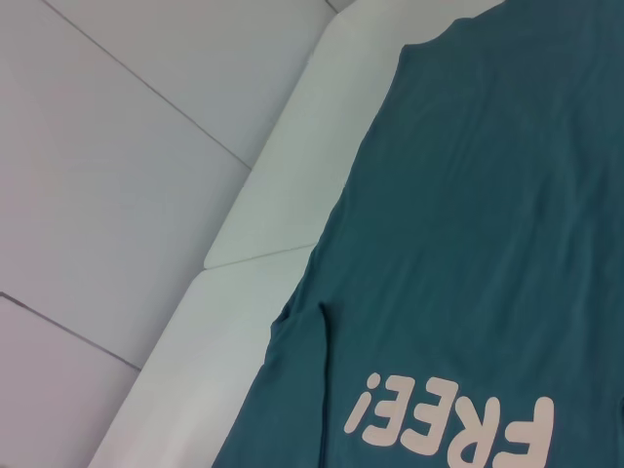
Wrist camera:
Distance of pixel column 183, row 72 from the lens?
100.7 cm or so.
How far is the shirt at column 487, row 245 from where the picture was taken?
Maybe 45.8 cm.
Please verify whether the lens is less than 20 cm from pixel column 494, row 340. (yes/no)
no
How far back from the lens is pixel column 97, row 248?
Estimated at 89.5 cm.
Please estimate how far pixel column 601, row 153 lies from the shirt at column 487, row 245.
About 10.2 cm.
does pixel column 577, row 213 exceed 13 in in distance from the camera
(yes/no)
yes
